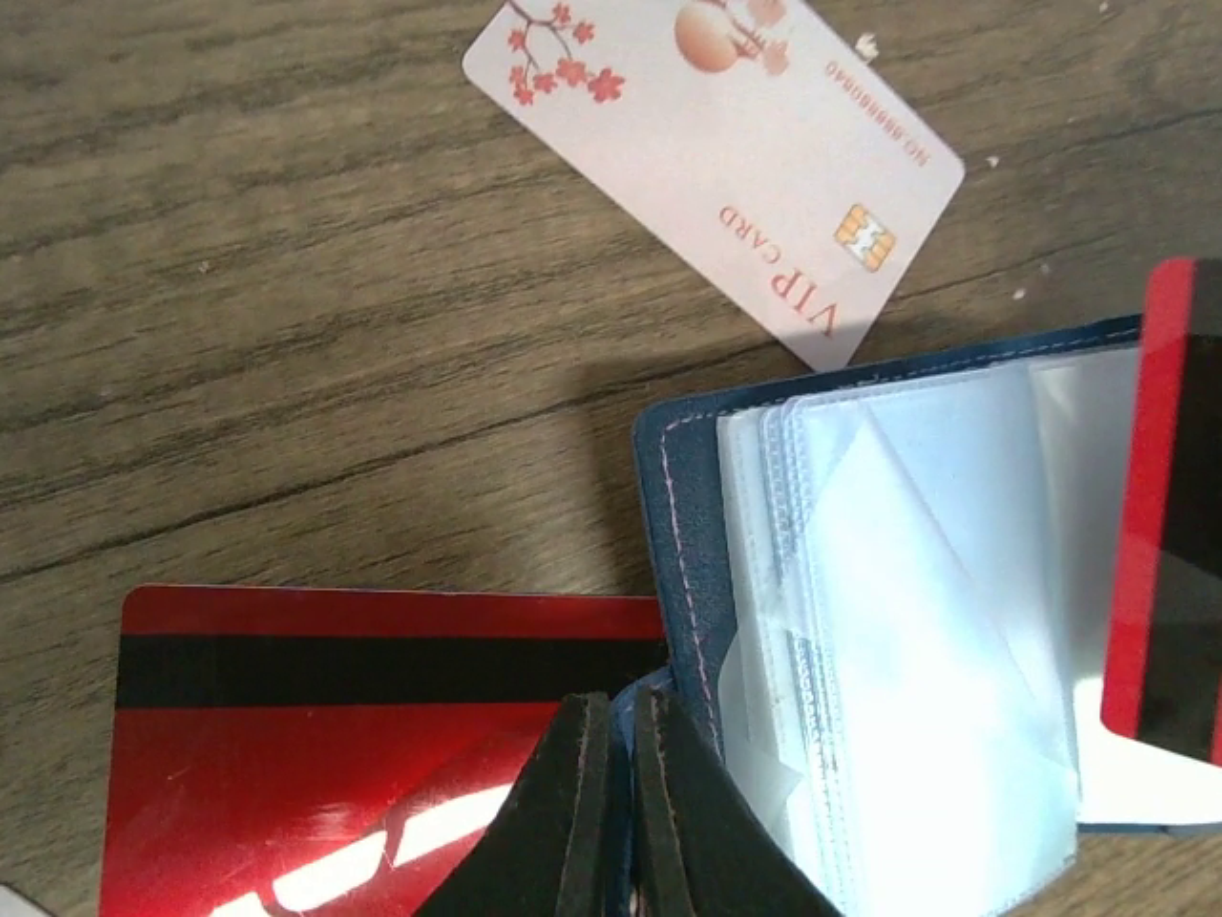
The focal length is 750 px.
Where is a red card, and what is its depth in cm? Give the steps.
Pixel: (1165, 650)
Edges: (1161, 266), (1161, 747)
Span in pixels = 747 - 266 = 481 px
Actual span: about 7.6 cm
Depth = focal length * actual span / span in pixels = 750 * 7.6 / 481 = 11.9 cm
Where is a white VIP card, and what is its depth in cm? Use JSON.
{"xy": [722, 119], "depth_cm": 13.3}
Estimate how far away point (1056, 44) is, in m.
0.155
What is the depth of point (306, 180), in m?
0.114
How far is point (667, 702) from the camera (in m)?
0.086
